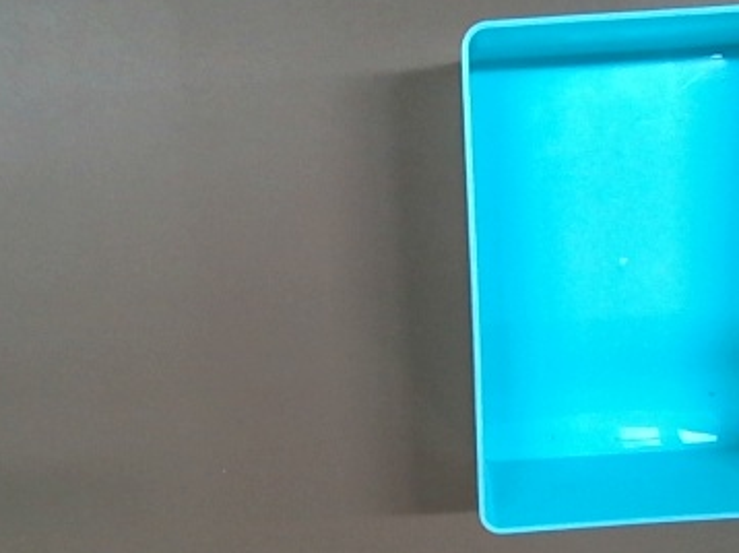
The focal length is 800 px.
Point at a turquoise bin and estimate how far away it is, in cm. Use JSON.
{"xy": [669, 159], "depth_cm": 57.4}
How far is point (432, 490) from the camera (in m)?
0.630
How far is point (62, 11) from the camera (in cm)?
54.9
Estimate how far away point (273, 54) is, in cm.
55.6
